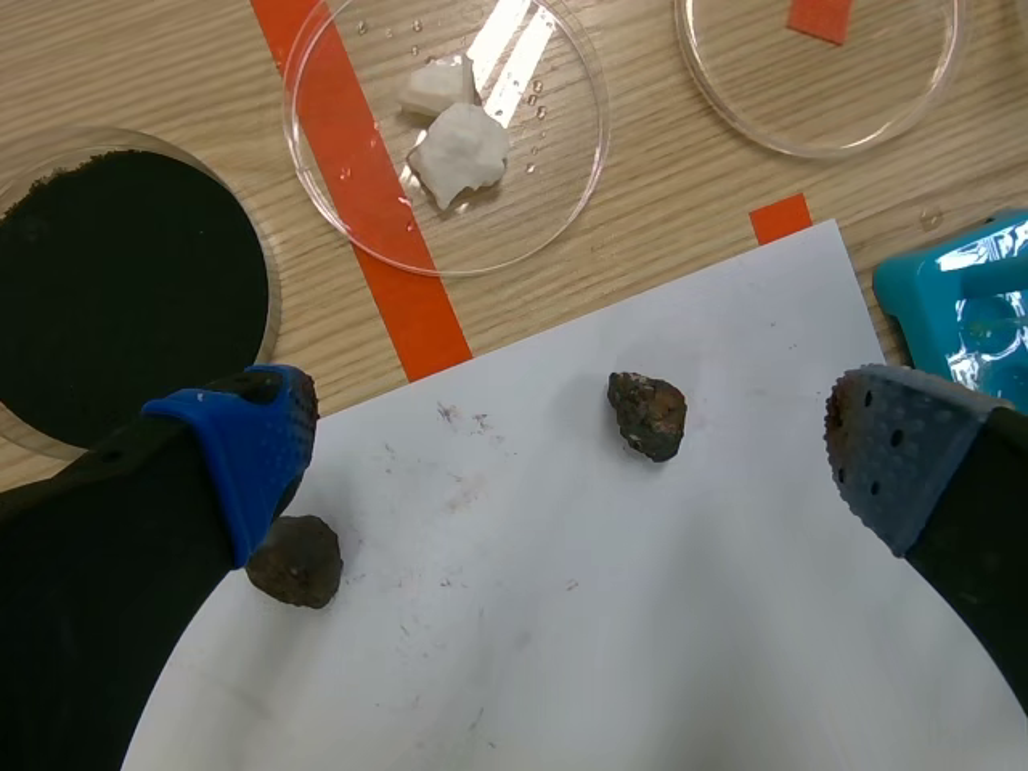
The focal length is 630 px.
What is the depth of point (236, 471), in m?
0.090
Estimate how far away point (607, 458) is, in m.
0.192
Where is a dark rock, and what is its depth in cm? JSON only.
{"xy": [646, 415], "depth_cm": 17.3}
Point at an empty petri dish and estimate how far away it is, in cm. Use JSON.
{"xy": [819, 73], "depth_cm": 19.9}
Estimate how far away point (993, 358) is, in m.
0.189
